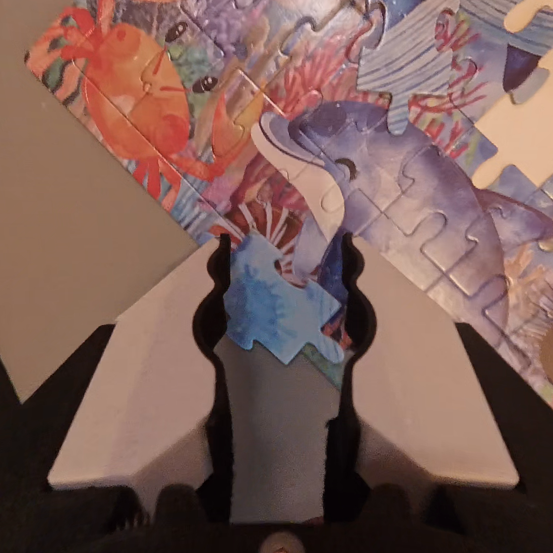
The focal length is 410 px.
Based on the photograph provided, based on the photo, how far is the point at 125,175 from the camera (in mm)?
174

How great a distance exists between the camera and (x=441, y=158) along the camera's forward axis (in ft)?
0.511

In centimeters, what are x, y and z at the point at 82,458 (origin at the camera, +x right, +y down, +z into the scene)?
(-3.1, 2.9, 6.5)

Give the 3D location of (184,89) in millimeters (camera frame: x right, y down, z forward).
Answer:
(-38, -76, 168)

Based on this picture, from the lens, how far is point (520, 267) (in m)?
0.154

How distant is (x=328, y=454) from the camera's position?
6.66 inches

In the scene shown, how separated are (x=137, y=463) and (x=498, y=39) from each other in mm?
179

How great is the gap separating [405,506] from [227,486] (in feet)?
0.451

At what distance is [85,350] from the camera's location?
0.280ft

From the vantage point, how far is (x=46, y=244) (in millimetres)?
180

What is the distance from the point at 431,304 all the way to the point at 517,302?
0.258 ft

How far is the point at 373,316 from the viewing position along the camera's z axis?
94mm

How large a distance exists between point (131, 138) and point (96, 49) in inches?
1.55

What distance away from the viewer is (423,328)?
91 mm

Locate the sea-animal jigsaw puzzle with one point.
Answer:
[431, 186]
